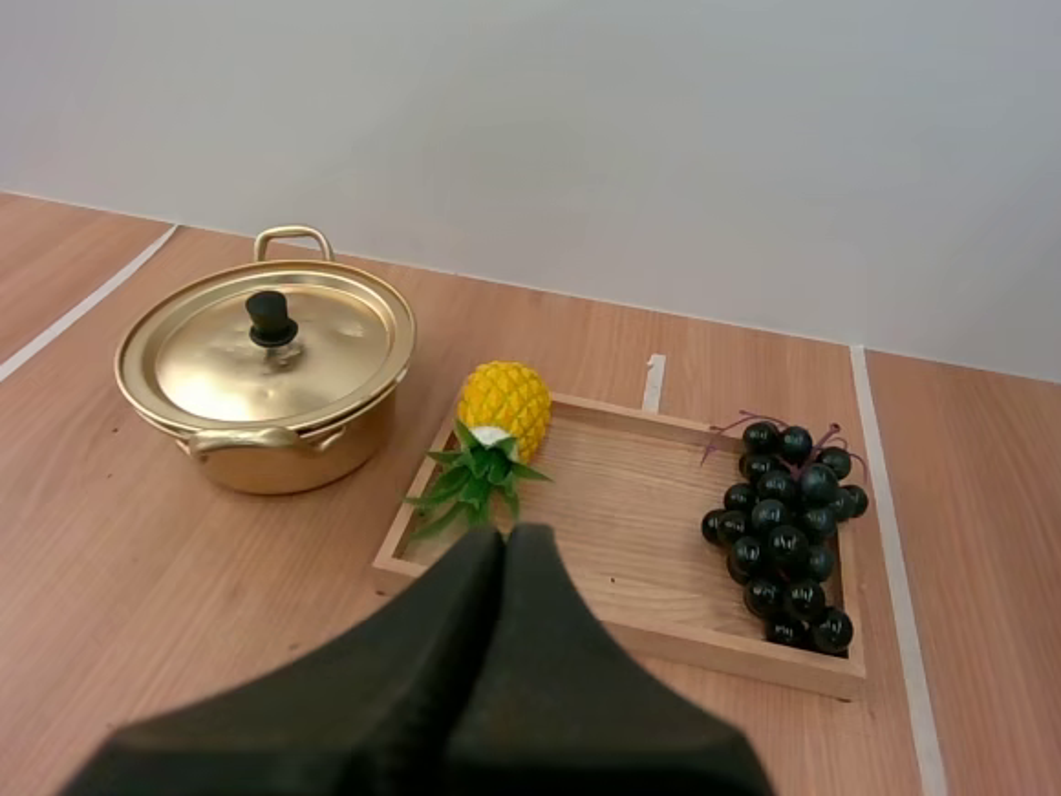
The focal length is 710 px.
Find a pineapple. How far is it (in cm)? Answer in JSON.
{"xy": [502, 416], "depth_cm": 42.0}
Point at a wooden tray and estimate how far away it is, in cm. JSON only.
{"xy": [628, 494], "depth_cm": 45.1}
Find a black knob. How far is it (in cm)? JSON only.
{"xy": [275, 328], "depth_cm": 42.3}
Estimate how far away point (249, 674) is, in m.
0.354
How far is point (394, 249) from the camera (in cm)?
62.7
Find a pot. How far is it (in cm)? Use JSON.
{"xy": [269, 365], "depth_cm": 41.5}
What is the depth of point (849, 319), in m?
0.588
